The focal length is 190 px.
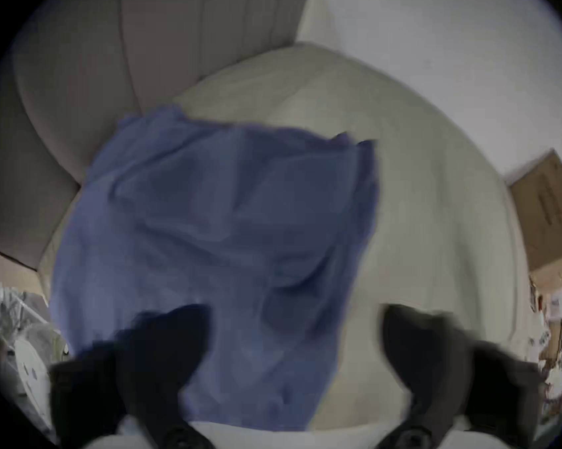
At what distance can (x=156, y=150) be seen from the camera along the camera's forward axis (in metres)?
0.213

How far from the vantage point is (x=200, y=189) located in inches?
7.75

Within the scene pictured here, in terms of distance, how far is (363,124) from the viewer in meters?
0.284

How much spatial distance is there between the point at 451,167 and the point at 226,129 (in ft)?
1.564

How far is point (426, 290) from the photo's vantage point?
18.4cm

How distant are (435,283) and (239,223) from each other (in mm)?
263

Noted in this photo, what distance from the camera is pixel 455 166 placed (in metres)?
0.312

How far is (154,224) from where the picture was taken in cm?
17.9

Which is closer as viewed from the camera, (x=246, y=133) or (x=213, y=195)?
(x=213, y=195)

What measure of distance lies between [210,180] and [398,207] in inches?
9.55

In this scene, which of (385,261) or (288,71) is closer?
(385,261)

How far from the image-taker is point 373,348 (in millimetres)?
153

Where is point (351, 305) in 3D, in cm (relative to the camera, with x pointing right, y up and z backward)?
(7.0, -8.2, -16.9)

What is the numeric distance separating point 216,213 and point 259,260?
66 mm

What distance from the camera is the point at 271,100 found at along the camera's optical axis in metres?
0.271

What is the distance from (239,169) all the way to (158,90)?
24.0cm

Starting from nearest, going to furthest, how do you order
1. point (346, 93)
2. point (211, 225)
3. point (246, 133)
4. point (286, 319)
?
point (286, 319) → point (211, 225) → point (246, 133) → point (346, 93)

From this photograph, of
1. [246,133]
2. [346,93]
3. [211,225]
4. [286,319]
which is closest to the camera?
[286,319]

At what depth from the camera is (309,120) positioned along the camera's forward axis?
0.263 metres

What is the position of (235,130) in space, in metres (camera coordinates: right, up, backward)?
(-0.062, 0.125, -0.228)

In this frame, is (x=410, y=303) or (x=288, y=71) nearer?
(x=410, y=303)

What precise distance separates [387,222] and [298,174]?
0.415ft

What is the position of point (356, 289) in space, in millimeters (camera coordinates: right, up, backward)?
(77, -67, -176)
